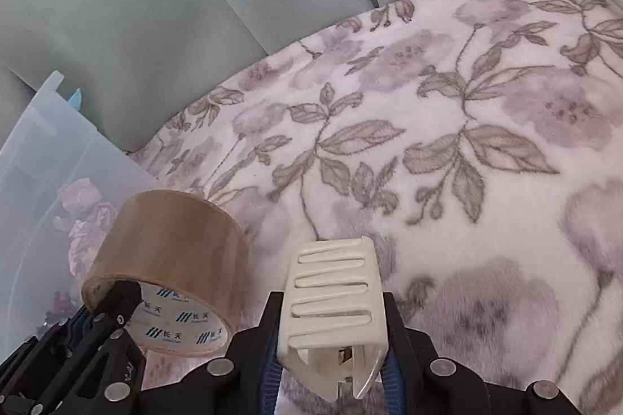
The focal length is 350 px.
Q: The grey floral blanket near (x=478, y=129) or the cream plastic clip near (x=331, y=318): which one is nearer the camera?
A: The cream plastic clip.
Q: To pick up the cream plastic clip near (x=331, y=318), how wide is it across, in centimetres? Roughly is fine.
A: Roughly 3cm.
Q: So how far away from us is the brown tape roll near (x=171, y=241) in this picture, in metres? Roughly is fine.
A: Roughly 0.15m.
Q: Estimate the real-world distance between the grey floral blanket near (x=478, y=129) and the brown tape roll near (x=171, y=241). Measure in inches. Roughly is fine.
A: Roughly 6in.
